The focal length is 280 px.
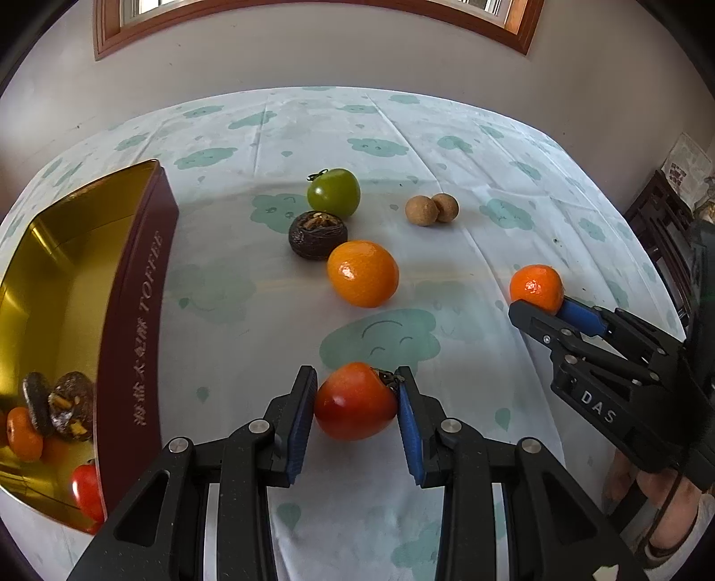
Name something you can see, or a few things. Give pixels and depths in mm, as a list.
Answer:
- red tomato (355,400): 97 mm
- mandarin (536,286): 142 mm
- dark dried fruit (318,235): 155 mm
- green tomato (333,192): 168 mm
- maroon toffee tin (147,286): 123 mm

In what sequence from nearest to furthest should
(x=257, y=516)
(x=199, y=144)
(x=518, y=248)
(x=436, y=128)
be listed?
1. (x=257, y=516)
2. (x=518, y=248)
3. (x=199, y=144)
4. (x=436, y=128)

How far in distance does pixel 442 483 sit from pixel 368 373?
0.051 meters

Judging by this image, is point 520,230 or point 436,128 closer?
point 520,230

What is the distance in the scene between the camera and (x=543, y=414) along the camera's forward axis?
0.131 meters

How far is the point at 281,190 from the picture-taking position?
20.1 centimetres

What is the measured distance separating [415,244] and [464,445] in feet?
0.481

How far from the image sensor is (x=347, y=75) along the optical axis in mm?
642

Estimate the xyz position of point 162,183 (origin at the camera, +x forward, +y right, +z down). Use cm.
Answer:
(14.2, -13.3, -8.3)

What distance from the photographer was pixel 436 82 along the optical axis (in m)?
0.668

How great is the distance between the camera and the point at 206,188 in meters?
0.195

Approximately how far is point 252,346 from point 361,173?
0.175 m

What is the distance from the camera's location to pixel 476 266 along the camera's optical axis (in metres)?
0.184

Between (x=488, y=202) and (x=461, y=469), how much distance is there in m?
0.247

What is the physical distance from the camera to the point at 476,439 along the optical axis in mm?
68

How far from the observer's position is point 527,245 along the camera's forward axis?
0.688 ft

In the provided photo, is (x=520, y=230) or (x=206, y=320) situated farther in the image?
(x=520, y=230)

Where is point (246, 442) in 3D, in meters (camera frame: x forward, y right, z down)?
(0.067, -0.031, 0.040)
